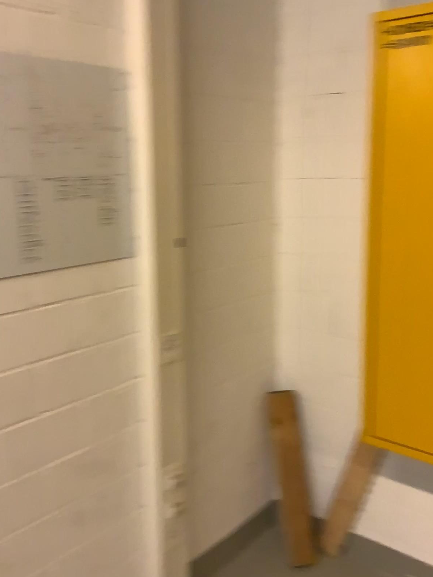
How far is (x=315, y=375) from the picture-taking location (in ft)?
7.50

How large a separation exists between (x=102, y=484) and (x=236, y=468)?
0.76 m

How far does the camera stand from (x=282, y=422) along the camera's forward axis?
2367 mm

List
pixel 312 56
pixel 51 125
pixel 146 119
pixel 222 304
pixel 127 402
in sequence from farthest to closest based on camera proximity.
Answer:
pixel 222 304, pixel 312 56, pixel 127 402, pixel 146 119, pixel 51 125

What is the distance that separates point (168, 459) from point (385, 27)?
1.56 m

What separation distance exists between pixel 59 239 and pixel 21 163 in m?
0.23

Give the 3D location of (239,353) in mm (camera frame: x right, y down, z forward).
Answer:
(92, 265, 2375)

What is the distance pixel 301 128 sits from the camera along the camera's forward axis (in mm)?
2120

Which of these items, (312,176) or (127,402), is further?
(312,176)

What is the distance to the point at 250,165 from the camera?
2266 millimetres

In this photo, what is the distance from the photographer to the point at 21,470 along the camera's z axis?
63.5 inches

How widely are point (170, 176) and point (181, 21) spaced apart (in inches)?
20.5

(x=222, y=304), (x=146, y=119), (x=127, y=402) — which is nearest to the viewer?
(x=146, y=119)

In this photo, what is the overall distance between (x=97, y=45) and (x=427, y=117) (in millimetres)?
933

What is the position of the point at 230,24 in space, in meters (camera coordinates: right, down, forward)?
(0.05, -0.97, 2.08)

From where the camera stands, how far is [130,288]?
1802 millimetres

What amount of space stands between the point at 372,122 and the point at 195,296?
88 cm

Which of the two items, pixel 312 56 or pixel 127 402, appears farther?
pixel 312 56

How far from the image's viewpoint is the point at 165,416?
205 cm

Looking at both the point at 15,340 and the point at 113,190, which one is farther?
the point at 113,190

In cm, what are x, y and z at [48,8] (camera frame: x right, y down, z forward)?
(-44, -73, 148)

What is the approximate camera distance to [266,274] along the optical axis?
7.70 ft

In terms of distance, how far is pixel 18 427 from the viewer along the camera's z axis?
62.5 inches
